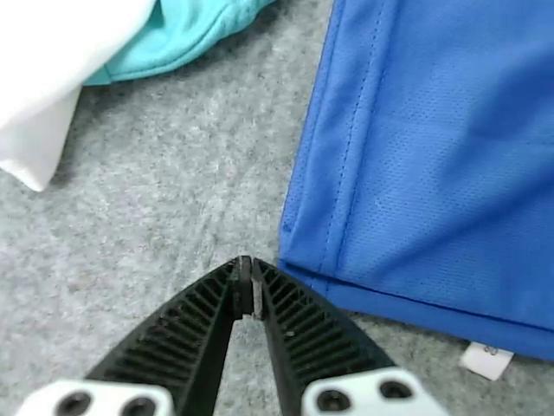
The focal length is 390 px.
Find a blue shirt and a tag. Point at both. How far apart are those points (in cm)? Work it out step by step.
Blue shirt: at (433, 156), depth ≈ 12.9 cm
Tag: at (486, 357), depth ≈ 13.4 cm
Offset in the image plane ≈ 7.0 cm
Depth offset = 13.4 − 12.9 = 0.5 cm
Distance = √(offset in the image plane² + depth offset²) = √(7.0² + 0.5²) = 7.0 cm
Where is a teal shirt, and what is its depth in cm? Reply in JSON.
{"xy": [191, 35], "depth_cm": 13.0}
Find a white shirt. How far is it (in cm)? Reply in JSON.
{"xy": [61, 61], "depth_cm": 12.2}
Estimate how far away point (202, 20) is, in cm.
13.0
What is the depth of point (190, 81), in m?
0.146
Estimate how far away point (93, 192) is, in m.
0.150
